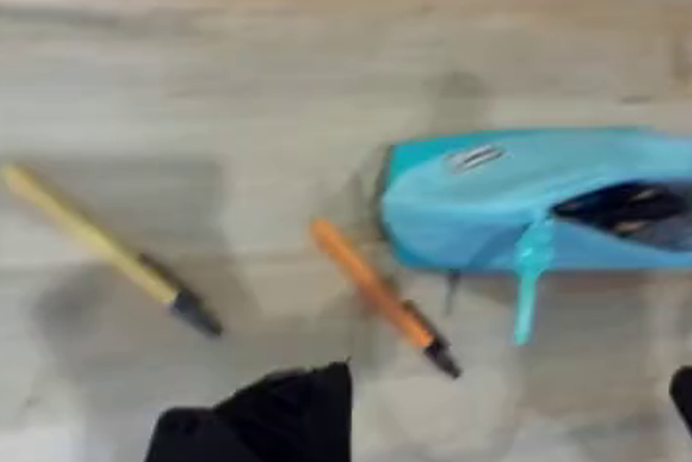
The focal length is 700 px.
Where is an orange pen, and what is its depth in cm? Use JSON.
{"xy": [401, 312], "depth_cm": 46.2}
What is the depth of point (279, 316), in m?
0.443
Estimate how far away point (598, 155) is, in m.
0.412
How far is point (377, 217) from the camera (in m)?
0.458
